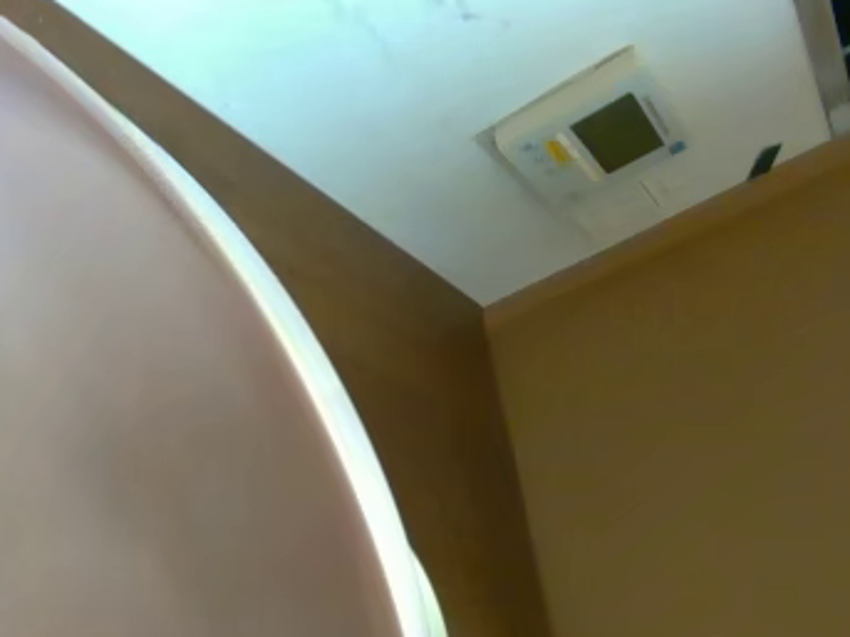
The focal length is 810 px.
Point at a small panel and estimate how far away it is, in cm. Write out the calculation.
Location: (598, 140)
Opposite edges: (521, 177), (662, 98)
Apparent size = √((662 - 521)² + (177 - 98)²) = 162 px
Real size ≈ 12.2 cm
Depth = focal length · real size / apparent size = 810 · 12.2 / 162 = 61.0 cm
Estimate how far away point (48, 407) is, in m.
0.12
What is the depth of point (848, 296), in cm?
67.5
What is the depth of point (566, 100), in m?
0.60
